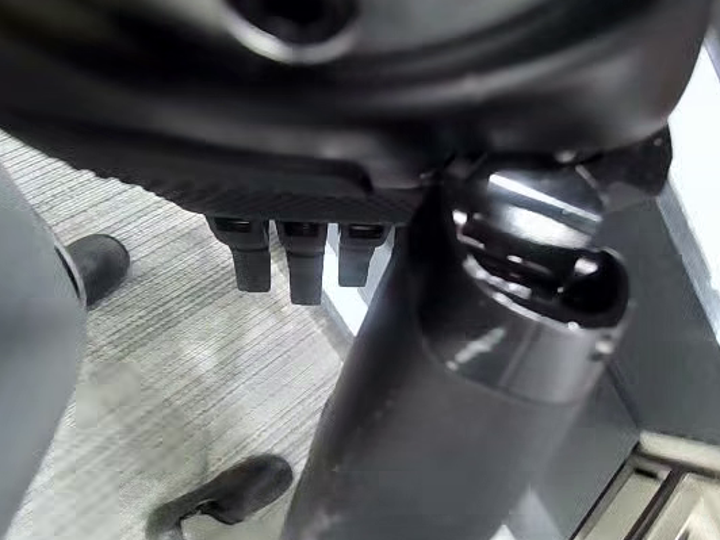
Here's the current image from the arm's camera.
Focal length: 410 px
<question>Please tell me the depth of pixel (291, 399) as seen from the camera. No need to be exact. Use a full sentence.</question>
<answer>From the viewpoint of this photo, pixel (291, 399) is 61 cm away.</answer>
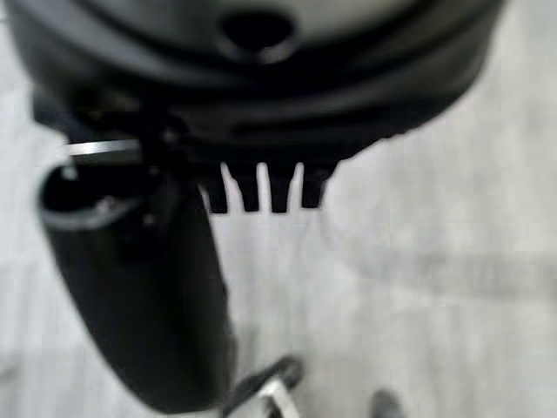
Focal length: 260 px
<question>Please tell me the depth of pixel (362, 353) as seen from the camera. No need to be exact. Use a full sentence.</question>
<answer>From the viewpoint of this photo, pixel (362, 353) is 57 cm away.</answer>
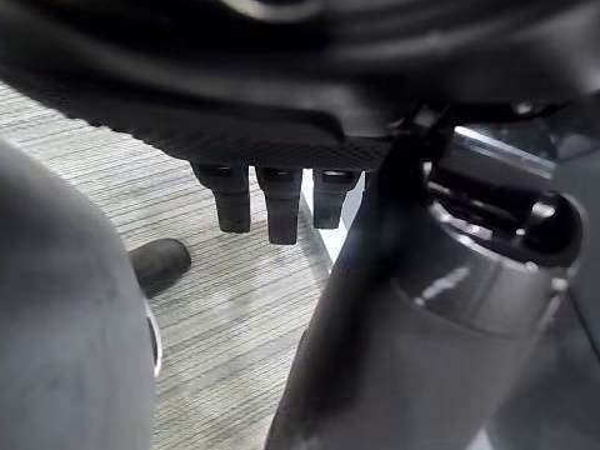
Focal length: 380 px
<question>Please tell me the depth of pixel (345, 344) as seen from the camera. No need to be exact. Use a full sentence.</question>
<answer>From the viewpoint of this photo, pixel (345, 344) is 8 cm away.</answer>
